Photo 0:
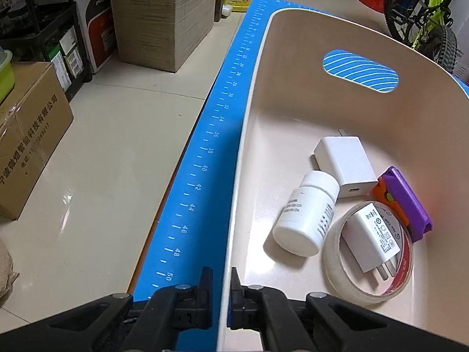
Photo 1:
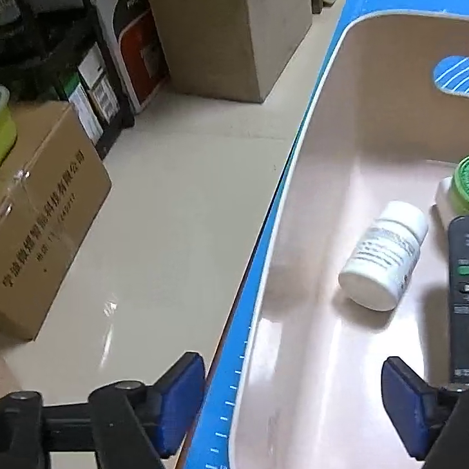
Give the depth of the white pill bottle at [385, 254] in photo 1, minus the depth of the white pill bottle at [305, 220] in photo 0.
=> 0.076 m
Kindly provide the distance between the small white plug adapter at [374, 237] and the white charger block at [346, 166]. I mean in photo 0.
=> Approx. 0.069 m
